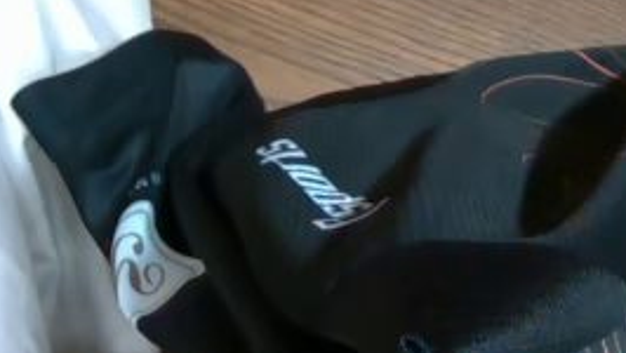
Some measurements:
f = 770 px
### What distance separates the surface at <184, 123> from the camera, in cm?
Approx. 24.8 centimeters.

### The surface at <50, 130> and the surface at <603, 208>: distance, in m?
Approx. 0.177 meters.

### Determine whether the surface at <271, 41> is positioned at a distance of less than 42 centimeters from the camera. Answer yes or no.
Yes.

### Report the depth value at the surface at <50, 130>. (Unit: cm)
Approx. 24.3 centimeters.

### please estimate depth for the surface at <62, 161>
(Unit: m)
Approx. 0.243 meters.

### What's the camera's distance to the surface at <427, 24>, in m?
Approx. 0.314 meters.

